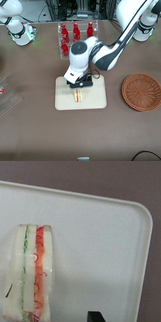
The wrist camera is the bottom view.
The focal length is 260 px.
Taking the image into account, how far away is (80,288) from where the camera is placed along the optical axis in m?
0.396

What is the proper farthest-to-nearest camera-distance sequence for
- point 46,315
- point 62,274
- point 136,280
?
1. point 136,280
2. point 62,274
3. point 46,315

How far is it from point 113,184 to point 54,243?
0.127 metres

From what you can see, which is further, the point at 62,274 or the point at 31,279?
the point at 62,274

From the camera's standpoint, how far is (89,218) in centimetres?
39.1

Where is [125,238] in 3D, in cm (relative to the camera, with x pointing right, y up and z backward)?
(6.5, 0.5, -40.7)

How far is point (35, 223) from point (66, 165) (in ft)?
0.324

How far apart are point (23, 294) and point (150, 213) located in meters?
0.231

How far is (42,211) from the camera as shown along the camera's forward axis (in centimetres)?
37.3

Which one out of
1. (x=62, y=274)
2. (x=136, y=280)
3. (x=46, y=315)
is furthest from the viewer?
(x=136, y=280)

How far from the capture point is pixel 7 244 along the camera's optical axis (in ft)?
1.197

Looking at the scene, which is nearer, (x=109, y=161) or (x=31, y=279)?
(x=31, y=279)

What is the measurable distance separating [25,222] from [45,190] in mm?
56

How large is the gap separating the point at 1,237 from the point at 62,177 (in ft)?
0.416

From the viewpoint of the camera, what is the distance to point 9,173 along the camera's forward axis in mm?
361

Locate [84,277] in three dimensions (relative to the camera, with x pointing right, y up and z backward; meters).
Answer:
(0.004, -0.053, -0.396)

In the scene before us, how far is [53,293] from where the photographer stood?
0.387m

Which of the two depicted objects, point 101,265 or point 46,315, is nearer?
point 46,315

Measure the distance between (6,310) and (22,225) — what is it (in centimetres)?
12.2

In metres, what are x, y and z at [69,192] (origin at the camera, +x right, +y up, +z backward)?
(-0.017, 0.071, -0.376)

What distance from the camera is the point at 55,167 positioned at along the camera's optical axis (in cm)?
37.7

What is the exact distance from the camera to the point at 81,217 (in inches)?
15.29

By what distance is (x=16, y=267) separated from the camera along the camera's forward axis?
1.059 ft
